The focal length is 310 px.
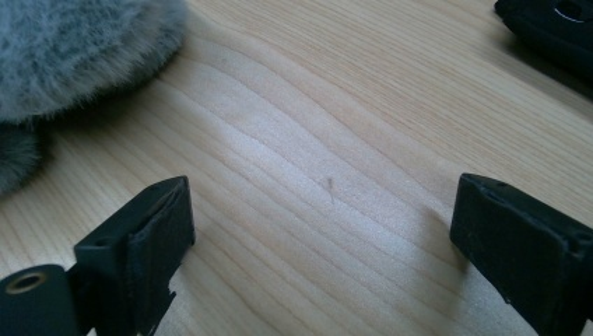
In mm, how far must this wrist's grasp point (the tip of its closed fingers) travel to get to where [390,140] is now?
33

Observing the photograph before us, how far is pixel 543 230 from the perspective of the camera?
59 mm

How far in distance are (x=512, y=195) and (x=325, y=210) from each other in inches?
2.10

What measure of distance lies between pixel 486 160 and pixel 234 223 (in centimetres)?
9.5

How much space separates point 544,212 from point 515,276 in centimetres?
1.5

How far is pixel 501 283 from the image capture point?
7.0cm

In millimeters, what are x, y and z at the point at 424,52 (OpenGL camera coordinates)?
(60, 54, -141)

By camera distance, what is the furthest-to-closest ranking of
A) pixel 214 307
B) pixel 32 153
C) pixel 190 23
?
1. pixel 190 23
2. pixel 32 153
3. pixel 214 307

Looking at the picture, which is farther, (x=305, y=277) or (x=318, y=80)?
(x=318, y=80)

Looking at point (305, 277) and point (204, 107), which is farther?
point (204, 107)

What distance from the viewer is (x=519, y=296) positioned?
0.215 feet

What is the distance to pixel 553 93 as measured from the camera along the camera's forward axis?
0.13 metres

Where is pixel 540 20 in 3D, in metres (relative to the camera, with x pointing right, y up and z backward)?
(0.102, 0.061, -0.126)

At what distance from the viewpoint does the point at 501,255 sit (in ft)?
0.23

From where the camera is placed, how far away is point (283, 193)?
0.11 metres

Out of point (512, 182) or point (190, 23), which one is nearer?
point (512, 182)

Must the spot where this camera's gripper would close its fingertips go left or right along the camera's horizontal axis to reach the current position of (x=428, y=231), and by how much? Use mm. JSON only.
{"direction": "right", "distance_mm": 35}

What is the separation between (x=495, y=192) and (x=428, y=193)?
0.04 m

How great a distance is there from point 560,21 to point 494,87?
0.03m

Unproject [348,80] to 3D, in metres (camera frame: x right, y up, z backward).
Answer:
(0.023, 0.038, -0.132)

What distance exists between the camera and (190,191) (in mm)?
108

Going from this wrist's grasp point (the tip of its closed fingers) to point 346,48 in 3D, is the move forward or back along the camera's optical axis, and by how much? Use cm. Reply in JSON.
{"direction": "forward", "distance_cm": 3.0}

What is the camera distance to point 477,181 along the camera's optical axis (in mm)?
78

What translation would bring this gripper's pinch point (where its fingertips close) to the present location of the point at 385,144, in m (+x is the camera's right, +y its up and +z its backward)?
(0.025, 0.015, -0.005)

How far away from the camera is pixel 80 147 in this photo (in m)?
0.12

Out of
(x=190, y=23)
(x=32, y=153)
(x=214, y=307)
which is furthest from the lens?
(x=190, y=23)

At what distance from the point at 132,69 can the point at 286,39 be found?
69 mm
